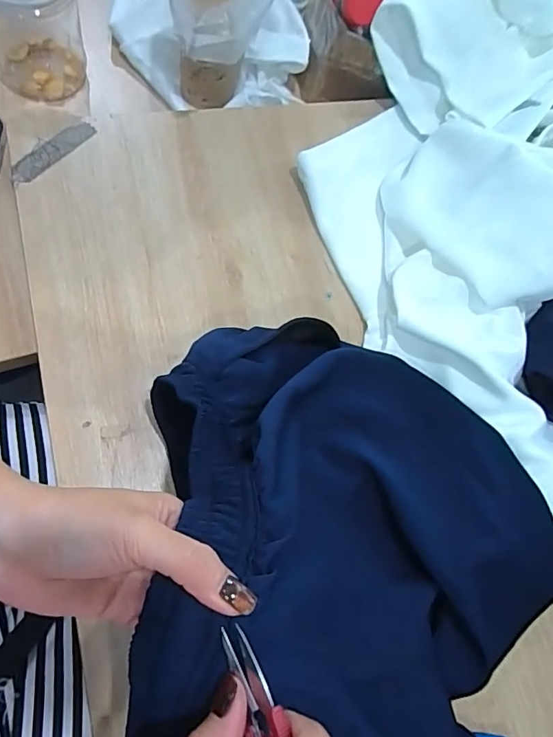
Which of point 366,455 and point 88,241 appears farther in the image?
point 88,241

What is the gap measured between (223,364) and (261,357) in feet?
0.11

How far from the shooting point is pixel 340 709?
235mm

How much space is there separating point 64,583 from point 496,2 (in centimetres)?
69.5

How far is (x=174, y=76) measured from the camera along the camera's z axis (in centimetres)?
58.2

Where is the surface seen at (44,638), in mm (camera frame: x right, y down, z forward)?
(-203, 236, 380)

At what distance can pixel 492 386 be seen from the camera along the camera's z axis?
0.44 meters

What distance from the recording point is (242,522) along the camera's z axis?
241 mm

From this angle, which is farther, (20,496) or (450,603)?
(450,603)

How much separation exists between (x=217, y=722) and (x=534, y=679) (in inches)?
13.89

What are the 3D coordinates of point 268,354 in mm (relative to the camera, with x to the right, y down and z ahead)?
(-10, -10, 389)

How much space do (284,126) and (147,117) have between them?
15.1cm

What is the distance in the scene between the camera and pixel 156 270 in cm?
45.1

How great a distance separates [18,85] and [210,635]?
61.4 centimetres

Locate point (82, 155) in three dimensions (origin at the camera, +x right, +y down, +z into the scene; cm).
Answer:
(-20.1, -21.4, 47.1)

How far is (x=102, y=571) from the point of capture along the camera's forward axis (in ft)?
0.66

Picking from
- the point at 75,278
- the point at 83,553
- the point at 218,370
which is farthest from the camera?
the point at 75,278

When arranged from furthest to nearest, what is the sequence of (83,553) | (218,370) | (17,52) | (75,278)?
1. (17,52)
2. (75,278)
3. (218,370)
4. (83,553)

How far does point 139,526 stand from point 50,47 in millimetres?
601

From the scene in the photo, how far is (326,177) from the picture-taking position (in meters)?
0.52

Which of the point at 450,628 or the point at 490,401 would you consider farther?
the point at 490,401

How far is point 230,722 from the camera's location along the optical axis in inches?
6.96

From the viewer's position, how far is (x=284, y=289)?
0.48 meters
